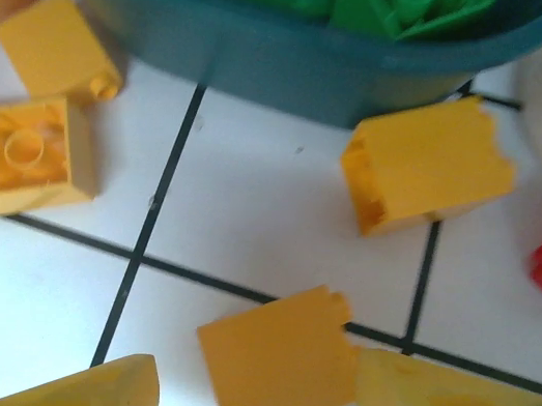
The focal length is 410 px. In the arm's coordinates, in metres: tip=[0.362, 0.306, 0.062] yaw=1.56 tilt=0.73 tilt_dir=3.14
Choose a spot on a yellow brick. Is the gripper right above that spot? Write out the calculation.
Yellow brick: at (274, 370)
Spot straight below the gripper: (256, 366)
Offset right in the picture ~ 0.005 m
Offset up in the picture ~ -0.001 m
Picture right, in the arm's axes = (cos(yaw), sin(yaw)) = (cos(1.56), sin(1.56)) = (0.011, 1.000)
Picture up, in the arm's axes = (-sin(yaw), cos(yaw)) = (-1.000, 0.011)
Move = offset right * picture right + offset up * picture up = 0.005 * (0.011, 1.000) + (-0.001) * (-1.000, 0.011) = (0.001, 0.005) m
Target = tip + move = (0.362, 0.306) + (0.001, 0.005) = (0.363, 0.311) m
Distance to move = sqrt(0.001**2 + 0.005**2) = 0.005 m
Lined up (within 0.02 m)? 0.005 < 0.02, so yes
